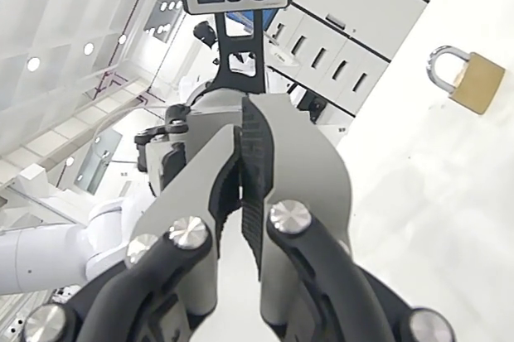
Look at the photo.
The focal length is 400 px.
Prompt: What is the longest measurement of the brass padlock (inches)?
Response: approximately 2.5 inches

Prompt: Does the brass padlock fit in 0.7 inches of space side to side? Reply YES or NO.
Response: NO

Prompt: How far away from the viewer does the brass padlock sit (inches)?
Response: approximately 12.2 inches

